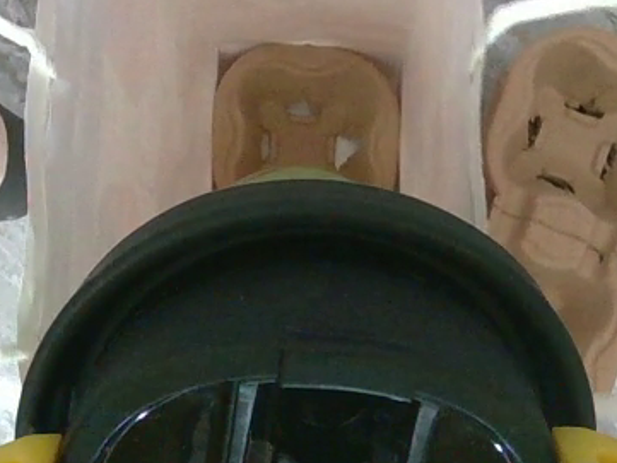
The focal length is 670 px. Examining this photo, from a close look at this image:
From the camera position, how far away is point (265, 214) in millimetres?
87

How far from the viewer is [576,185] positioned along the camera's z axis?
15.15 inches

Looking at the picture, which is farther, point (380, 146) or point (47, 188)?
point (380, 146)

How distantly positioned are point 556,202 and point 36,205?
0.857 ft

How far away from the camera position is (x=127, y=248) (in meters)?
0.090

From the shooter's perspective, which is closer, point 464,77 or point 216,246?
point 216,246

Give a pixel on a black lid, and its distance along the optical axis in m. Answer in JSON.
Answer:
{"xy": [305, 373], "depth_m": 0.074}

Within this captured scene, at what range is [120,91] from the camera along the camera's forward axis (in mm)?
231

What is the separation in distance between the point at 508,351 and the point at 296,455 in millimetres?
32

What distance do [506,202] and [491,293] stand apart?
0.880 feet

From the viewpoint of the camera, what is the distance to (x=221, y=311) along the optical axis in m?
0.081

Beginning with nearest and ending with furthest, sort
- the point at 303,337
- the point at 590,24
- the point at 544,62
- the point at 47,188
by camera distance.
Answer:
1. the point at 303,337
2. the point at 47,188
3. the point at 544,62
4. the point at 590,24

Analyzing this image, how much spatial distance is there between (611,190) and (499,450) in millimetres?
333

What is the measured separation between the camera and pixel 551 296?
0.379 m

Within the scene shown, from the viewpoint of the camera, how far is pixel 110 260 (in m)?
0.091

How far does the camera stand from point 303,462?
0.082 m

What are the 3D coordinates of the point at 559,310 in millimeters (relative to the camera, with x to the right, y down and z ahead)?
(143, 45, 381)

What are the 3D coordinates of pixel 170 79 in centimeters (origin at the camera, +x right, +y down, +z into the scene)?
(-6.1, -6.7, 29.4)

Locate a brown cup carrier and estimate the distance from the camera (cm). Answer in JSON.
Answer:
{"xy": [310, 117], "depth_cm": 41.7}
